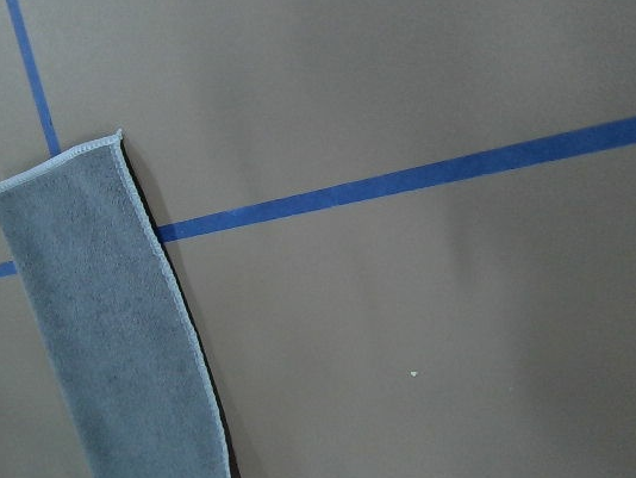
Pixel 212,343 has a depth from the camera of thirty-three centimetres.
Looking through the camera, pixel 200,452 is about thirty-five centimetres away.
From the lens, pixel 187,384 is about thirty-four centimetres away.
Pixel 212,343 and pixel 434,168 sit about seventeen centimetres from each other.
The distance from the camera to pixel 461,314 is twenty-six centimetres.
By my estimate, pixel 513,302 is twenty-five centimetres from the camera.
